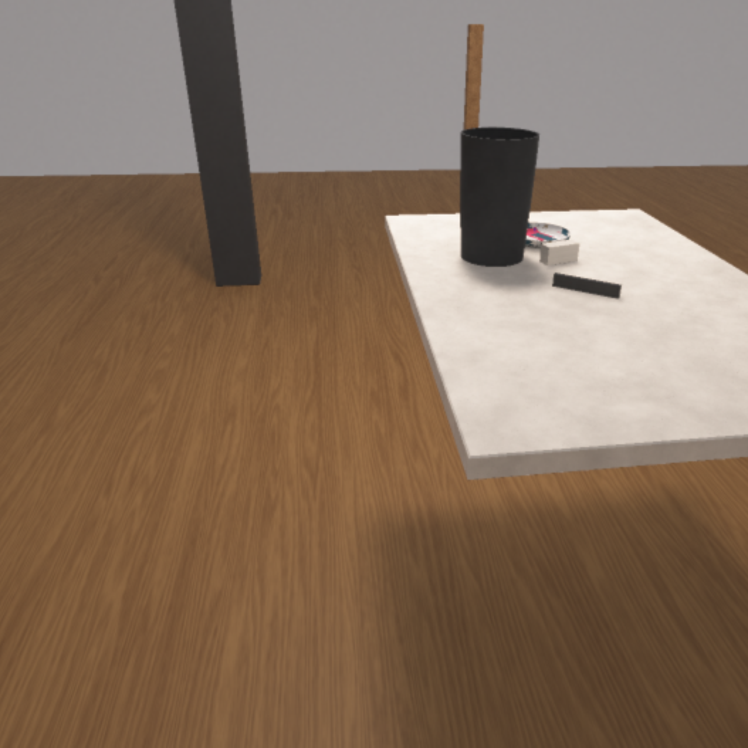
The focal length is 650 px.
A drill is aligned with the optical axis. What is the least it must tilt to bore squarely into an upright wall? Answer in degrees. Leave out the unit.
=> 29
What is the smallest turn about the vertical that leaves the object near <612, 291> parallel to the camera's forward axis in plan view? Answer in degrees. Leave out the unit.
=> 57
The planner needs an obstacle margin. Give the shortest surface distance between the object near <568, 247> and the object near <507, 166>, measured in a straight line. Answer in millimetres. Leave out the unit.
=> 28
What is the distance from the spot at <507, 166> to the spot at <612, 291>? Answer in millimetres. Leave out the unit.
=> 259
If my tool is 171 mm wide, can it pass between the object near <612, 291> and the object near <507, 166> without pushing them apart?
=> No.
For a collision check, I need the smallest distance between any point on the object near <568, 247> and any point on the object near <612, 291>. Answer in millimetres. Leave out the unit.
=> 89
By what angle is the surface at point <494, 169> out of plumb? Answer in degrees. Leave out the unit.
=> 2
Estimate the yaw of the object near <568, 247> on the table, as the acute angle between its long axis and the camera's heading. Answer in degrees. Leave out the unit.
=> 69
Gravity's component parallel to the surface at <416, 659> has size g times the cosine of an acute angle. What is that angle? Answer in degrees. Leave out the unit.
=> 90
